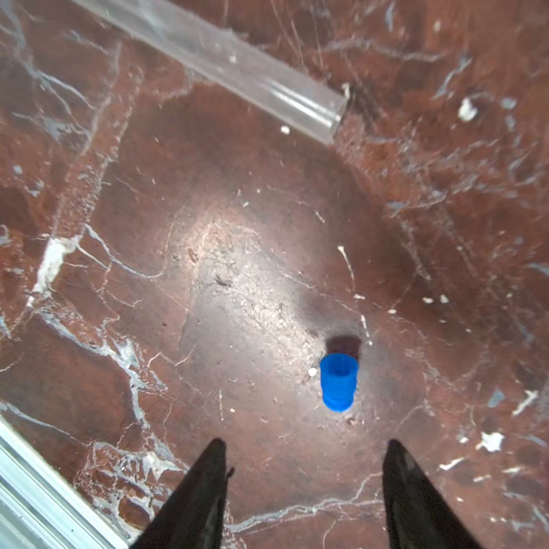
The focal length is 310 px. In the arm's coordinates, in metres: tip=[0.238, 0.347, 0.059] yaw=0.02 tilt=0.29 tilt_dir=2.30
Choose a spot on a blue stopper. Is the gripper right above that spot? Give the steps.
Blue stopper: at (338, 364)
Spot straight below the gripper: (321, 383)
Offset right in the image ≈ 0.006 m
Offset up in the image ≈ 0.006 m
Image right, in the arm's axes = (cos(yaw), sin(yaw)) = (cos(0.02), sin(0.02)) = (1.000, 0.020)
Image up, in the arm's axes = (-sin(yaw), cos(yaw)) = (-0.020, 1.000)
Move = offset right × image right + offset up × image up = 0.006 × (1.000, 0.020) + 0.006 × (-0.020, 1.000) = (0.006, 0.006) m
Goal = tip + move = (0.238, 0.347) + (0.006, 0.006) = (0.244, 0.353) m
Length of the move = √(0.006² + 0.006²) = 0.008 m
Lined up (within 0.02 m)? 0.008 < 0.02, so yes
